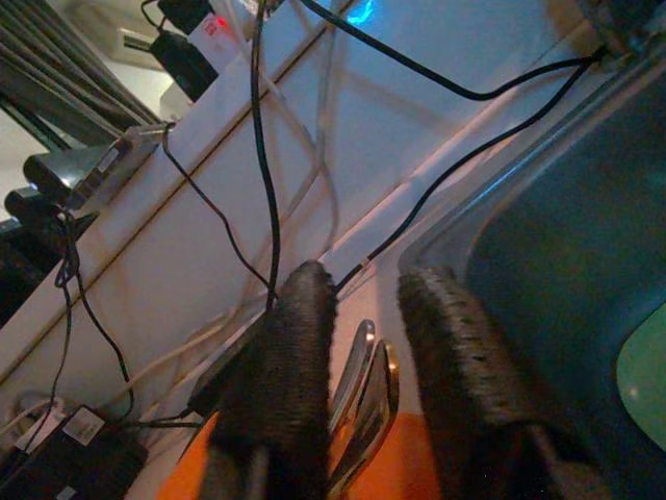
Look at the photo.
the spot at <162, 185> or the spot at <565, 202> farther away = spot at <162, 185>
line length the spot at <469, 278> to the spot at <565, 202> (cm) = 10.3
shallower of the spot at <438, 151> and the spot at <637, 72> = spot at <637, 72>
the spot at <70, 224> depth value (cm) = 38.7
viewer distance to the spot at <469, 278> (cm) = 29.8
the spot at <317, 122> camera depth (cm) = 40.8
